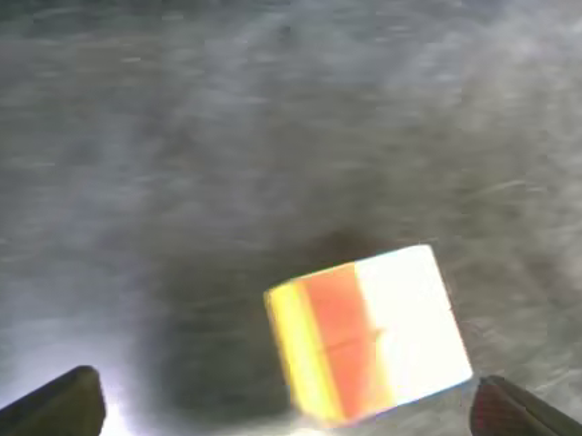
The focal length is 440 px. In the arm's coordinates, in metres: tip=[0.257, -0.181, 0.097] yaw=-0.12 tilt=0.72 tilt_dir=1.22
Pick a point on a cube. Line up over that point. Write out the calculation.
Cube: at (368, 333)
Where the gripper would land: (247, 357)
Error right in the picture ≈ 0.037 m
Error up in the picture ≈ 0.011 m
Picture right, in the arm's axes = (cos(yaw), sin(yaw)) = (cos(-0.12), sin(-0.12)) = (0.993, -0.120)
Picture up, in the arm's axes = (-sin(yaw), cos(yaw)) = (0.120, 0.993)
Move = error right × picture right + error up × picture up = 0.037 × (0.993, -0.120) + 0.011 × (0.120, 0.993) = (0.038, 0.006) m
Target = tip + move = (0.257, -0.181) + (0.038, 0.006) = (0.295, -0.175) m
Distance to move = √(0.038² + 0.006²) = 0.038 m
Lined up before the move (within 0.02 m)? 0.038 ≥ 0.02, so no
